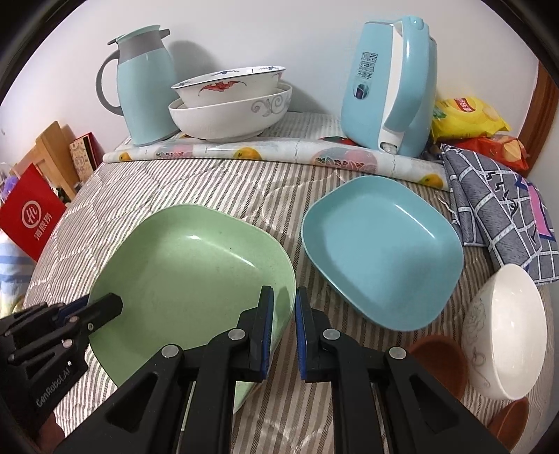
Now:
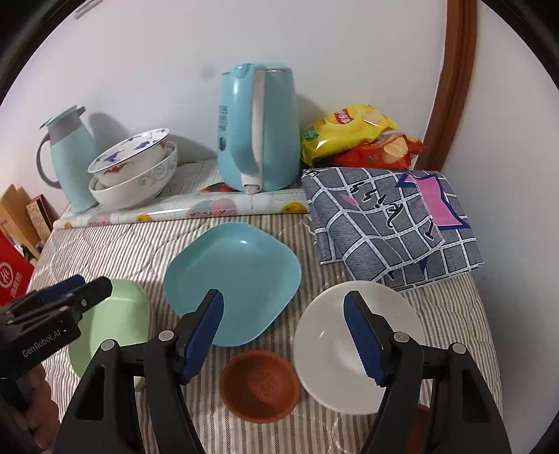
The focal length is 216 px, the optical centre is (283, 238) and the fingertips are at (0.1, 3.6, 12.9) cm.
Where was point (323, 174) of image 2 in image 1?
[465, 153]
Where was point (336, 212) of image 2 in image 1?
[488, 193]
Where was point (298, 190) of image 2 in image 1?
[434, 163]
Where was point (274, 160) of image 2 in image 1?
[416, 125]
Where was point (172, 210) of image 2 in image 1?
[291, 149]
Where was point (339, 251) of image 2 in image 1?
[489, 233]
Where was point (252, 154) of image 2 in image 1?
[417, 108]
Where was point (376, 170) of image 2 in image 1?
[499, 164]
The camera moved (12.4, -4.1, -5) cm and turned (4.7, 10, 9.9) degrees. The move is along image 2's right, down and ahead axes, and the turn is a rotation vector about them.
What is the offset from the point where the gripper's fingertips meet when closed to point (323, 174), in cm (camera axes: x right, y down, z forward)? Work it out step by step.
Match in image 1: (465, 153)
Lens distortion: too large to triangulate
Depth: about 28.5 cm
Right of the camera: about 5.4 cm
Down from the camera: about -8.8 cm
Offset = (right, down, depth) - fingertips = (5.4, -8.8, 28.5) - (0.1, 3.6, 12.9) = (5.3, -12.4, 15.6) cm
Between the fingers? no
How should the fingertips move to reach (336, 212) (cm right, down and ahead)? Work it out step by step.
Match in image 1: (488, 193)
Lens distortion: too large to triangulate
Depth: about 24.4 cm
Right of the camera: about 6.2 cm
Down from the camera: about -3.0 cm
Offset = (right, down, depth) - fingertips = (6.2, -3.0, 24.4) - (0.1, 3.6, 12.9) = (6.1, -6.6, 11.5) cm
Between the fingers? no
